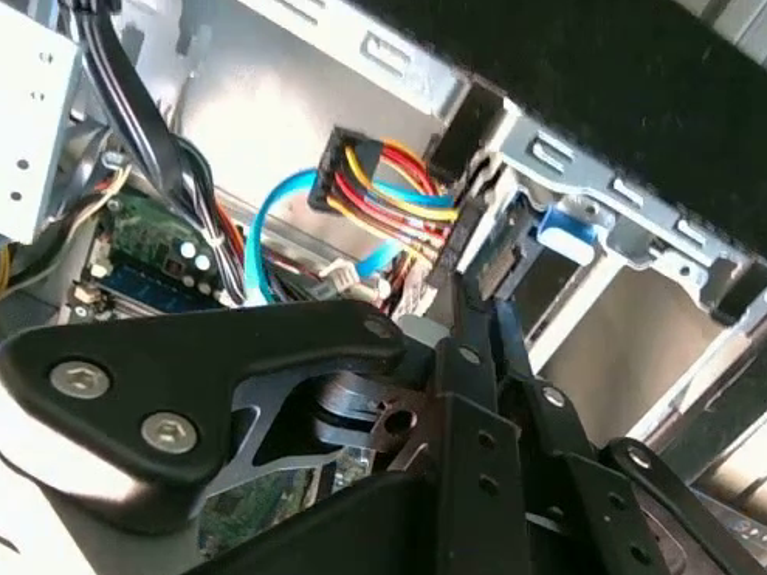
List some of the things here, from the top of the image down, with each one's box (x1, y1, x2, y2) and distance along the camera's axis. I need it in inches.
green circuit board: [108, 194, 201, 270], 12.9 in
blue plastic latch: [538, 208, 598, 267], 6.8 in
blue flat cable: [355, 240, 403, 279], 11.3 in
green circuit board: [200, 470, 313, 558], 17.3 in

